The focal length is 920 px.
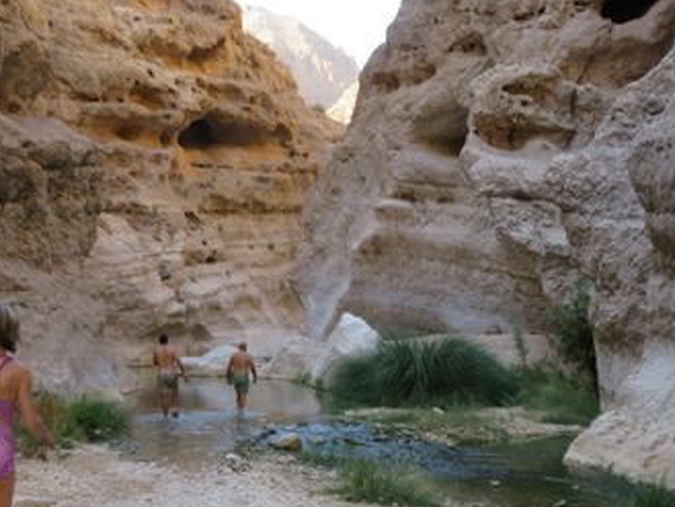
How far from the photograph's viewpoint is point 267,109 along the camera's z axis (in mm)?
30149

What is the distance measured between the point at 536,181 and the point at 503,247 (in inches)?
60.0

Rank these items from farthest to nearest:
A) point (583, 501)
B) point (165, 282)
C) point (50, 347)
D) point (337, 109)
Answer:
point (337, 109) → point (165, 282) → point (50, 347) → point (583, 501)

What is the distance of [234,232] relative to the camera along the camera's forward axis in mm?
28514

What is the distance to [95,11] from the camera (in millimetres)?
25846

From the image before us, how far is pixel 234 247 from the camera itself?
28.2 meters

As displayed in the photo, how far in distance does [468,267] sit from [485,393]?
4502 millimetres

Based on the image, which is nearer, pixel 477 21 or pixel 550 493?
pixel 550 493

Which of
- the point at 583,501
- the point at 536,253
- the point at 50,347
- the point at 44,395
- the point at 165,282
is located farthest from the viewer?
the point at 165,282

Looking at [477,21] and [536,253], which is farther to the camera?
[477,21]

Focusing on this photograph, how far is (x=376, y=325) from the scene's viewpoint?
19515 mm

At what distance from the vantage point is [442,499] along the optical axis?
7.56 metres

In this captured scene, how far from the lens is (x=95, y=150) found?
46.4 ft

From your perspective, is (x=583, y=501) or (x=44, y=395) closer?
(x=583, y=501)

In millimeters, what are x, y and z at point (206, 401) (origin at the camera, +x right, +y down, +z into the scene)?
(-2272, 2567, 15700)

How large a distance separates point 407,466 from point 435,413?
13.0 ft

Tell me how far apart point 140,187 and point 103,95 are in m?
2.57

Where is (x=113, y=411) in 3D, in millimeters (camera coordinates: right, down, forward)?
(-2671, 1894, 10820)

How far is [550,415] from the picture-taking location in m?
12.4

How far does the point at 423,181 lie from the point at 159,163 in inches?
383

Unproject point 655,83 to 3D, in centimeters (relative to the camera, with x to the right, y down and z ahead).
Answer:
(418, -220, 1242)

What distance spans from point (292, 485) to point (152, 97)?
19.7m

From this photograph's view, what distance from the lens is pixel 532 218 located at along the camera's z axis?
1573cm
